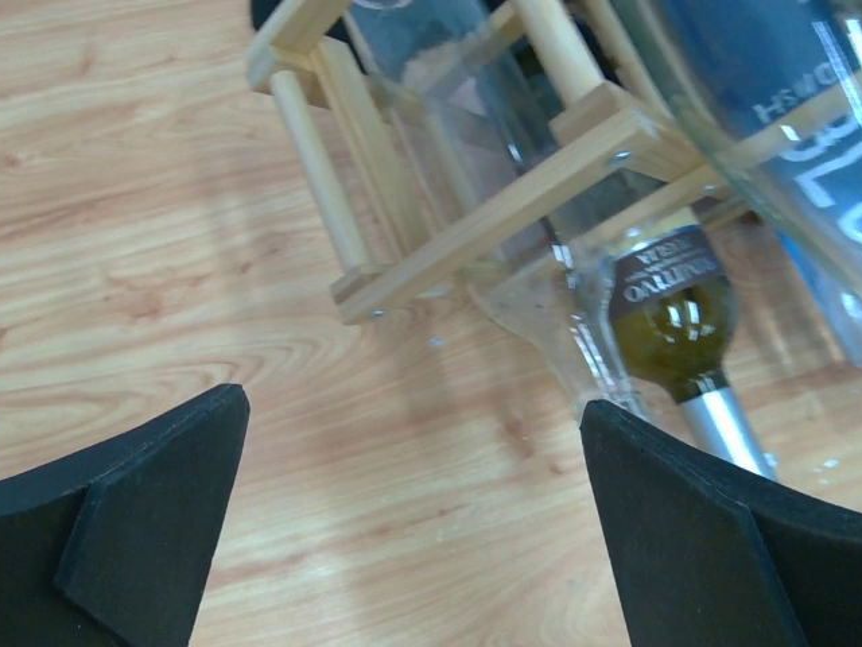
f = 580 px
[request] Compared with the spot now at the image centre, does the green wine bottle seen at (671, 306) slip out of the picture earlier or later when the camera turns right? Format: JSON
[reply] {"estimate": "later"}
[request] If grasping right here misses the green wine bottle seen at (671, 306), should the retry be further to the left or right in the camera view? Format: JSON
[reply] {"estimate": "right"}
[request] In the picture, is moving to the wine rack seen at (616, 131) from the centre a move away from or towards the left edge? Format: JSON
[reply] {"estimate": "away from"}
